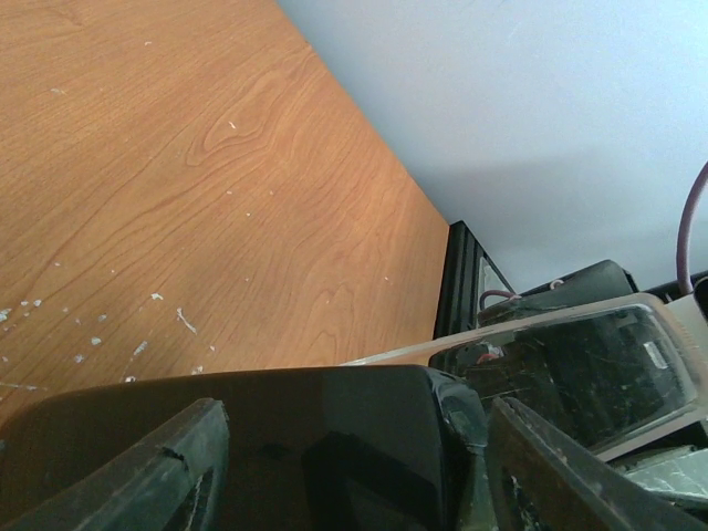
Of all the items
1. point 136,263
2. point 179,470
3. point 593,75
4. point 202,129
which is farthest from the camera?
point 593,75

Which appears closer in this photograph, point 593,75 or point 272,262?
point 272,262

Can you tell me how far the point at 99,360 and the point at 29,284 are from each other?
0.052m

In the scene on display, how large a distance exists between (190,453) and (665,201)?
0.737 meters

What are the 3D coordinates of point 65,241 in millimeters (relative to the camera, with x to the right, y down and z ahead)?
(-160, -14, 241)

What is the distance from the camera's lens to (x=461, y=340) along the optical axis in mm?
160

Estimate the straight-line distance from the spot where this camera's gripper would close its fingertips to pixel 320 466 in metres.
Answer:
0.016

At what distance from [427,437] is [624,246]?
0.717 m

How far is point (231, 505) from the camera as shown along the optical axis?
0.107 meters

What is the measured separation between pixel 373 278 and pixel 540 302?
302 millimetres

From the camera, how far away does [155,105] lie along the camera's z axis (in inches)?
12.90

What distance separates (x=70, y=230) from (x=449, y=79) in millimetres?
508

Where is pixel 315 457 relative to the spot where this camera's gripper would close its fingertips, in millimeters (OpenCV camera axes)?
(-10, 11, 8)

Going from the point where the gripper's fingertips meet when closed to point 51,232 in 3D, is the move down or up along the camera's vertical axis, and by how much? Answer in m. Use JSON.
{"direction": "up", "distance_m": 0.054}

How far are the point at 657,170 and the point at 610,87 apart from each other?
143mm

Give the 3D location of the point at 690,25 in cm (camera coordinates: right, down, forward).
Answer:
(38.7, -27.4, 48.9)

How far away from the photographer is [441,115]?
618 mm

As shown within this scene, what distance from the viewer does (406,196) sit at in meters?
0.606

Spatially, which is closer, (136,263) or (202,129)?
(136,263)

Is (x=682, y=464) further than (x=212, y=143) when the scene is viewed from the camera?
No

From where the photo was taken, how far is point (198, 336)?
28.1 centimetres

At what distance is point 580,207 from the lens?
0.653 m

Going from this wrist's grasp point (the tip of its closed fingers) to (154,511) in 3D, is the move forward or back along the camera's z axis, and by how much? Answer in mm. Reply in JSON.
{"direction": "back", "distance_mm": 31}

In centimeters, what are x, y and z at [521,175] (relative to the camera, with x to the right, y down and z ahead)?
(25.6, -13.7, 64.4)

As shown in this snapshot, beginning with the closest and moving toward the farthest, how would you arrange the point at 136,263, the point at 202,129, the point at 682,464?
the point at 682,464 → the point at 136,263 → the point at 202,129

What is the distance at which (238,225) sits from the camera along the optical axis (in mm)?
346

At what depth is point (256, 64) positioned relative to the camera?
45.2 centimetres
